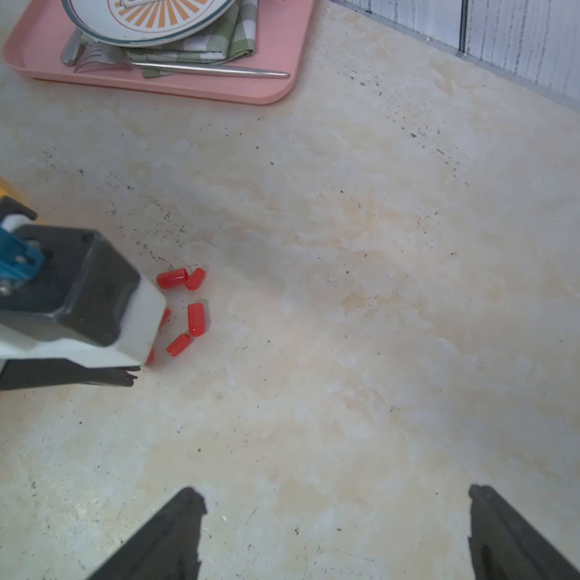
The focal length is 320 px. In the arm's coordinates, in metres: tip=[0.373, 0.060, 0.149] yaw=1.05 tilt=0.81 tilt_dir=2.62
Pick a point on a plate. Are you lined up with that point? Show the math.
Plate: at (151, 19)
Where the gripper would land, going straight down: (341, 457)
Offset right in the image ≈ -0.195 m
Offset up in the image ≈ 0.384 m
Image right, in the arm's axes = (cos(yaw), sin(yaw)) = (cos(1.05), sin(1.05)) = (0.498, 0.867)
Image up, in the arm's axes = (-sin(yaw), cos(yaw)) = (-0.867, 0.498)
Move = offset right × image right + offset up × image up = -0.195 × (0.498, 0.867) + 0.384 × (-0.867, 0.498) = (-0.430, 0.022) m
Goal = tip + move = (0.373, 0.060) + (-0.430, 0.022) = (-0.057, 0.082) m
Distance to move = √((-0.430)² + 0.022²) = 0.431 m
Lined up (within 0.02 m)? 0.431 ≥ 0.02, so no
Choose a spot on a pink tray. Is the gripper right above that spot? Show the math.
Pink tray: at (276, 60)
Where the gripper would land, going straight down: (341, 457)
Offset right in the image ≈ -0.067 m
Offset up in the image ≈ 0.352 m
Image right, in the arm's axes = (cos(yaw), sin(yaw)) = (cos(1.05), sin(1.05)) = (0.498, 0.867)
Image up, in the arm's axes = (-sin(yaw), cos(yaw)) = (-0.867, 0.498)
Move = offset right × image right + offset up × image up = -0.067 × (0.498, 0.867) + 0.352 × (-0.867, 0.498) = (-0.339, 0.117) m
Goal = tip + move = (0.373, 0.060) + (-0.339, 0.117) = (0.034, 0.177) m
Distance to move = √((-0.339)² + 0.117²) = 0.359 m
Lined up (within 0.02 m)? 0.359 ≥ 0.02, so no
